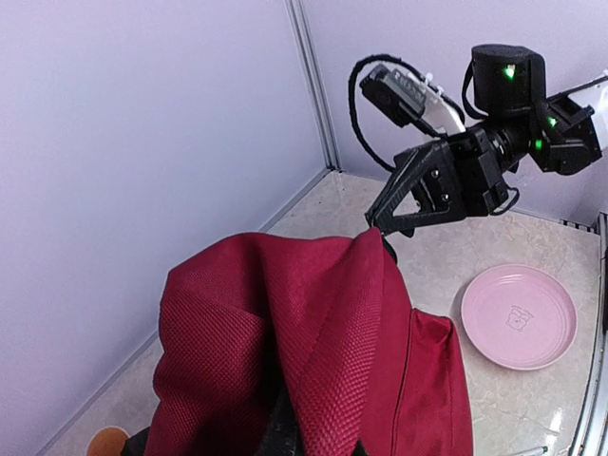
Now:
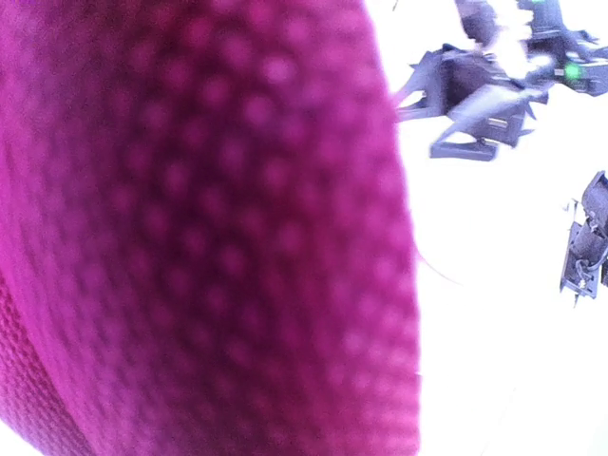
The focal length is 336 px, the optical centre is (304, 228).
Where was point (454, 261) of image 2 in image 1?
[507, 343]
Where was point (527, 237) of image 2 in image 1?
[568, 286]
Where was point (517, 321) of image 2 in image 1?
[568, 386]
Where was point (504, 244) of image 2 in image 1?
[549, 305]
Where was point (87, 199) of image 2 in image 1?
out of view
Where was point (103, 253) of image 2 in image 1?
out of view
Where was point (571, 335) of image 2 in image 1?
out of view
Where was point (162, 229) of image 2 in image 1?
out of view
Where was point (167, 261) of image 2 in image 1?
out of view
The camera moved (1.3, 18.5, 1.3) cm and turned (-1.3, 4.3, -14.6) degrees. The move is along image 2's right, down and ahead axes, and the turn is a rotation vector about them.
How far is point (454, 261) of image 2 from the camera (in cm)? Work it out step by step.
In image 1: (507, 343)
Lens distortion: too large to triangulate
Depth by eye ≈ 43.2 cm
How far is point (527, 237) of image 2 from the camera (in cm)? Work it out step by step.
In image 1: (568, 286)
Lens distortion: too large to triangulate
Depth by eye ≈ 48.0 cm
